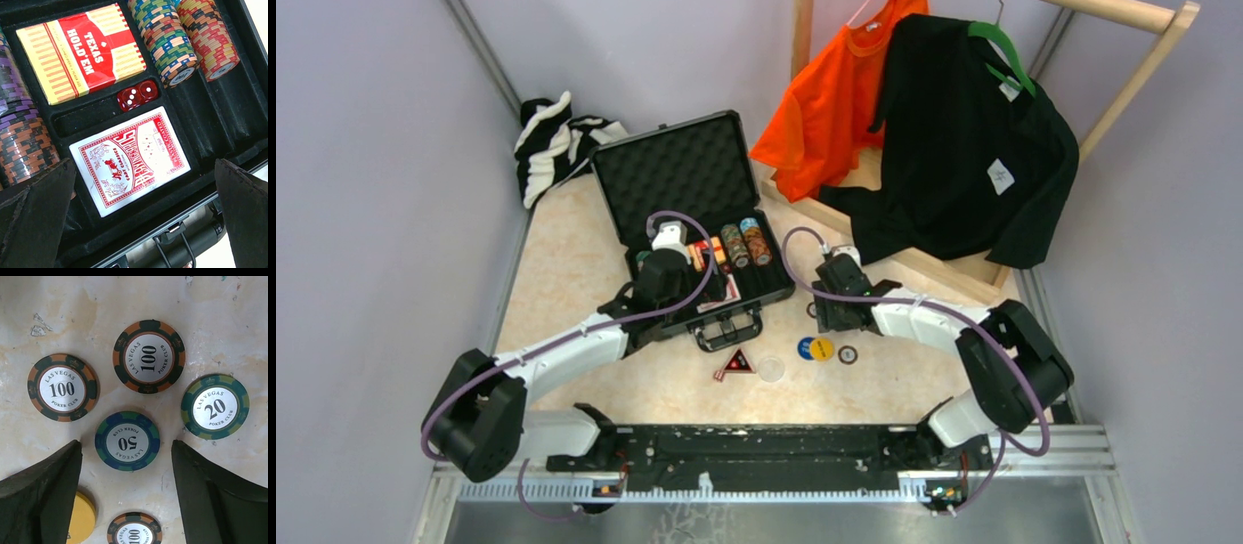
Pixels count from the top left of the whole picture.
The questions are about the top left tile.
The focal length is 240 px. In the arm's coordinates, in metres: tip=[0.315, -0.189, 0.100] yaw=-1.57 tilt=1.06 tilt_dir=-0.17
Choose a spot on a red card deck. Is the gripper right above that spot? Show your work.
Red card deck: pixel (129, 159)
Going straight down, the gripper lands at: (124, 168)
Error right in the picture ≈ 0.004 m
Error up in the picture ≈ 0.007 m
Picture right, in the arm's axes = (cos(yaw), sin(yaw)) = (cos(-1.57), sin(-1.57)) = (0.001, -1.000)
Picture up, in the arm's axes = (-sin(yaw), cos(yaw)) = (1.000, 0.001)
Move = error right * picture right + error up * picture up = 0.004 * (0.001, -1.000) + 0.007 * (1.000, 0.001) = (0.007, -0.004) m
New position = tip + move = (0.315, -0.189) + (0.007, -0.004) = (0.322, -0.193) m
Length of the move = sqrt(0.007^2 + (-0.004)^2) = 0.008 m
Lined up (within 0.02 m)? 0.008 < 0.02, so yes
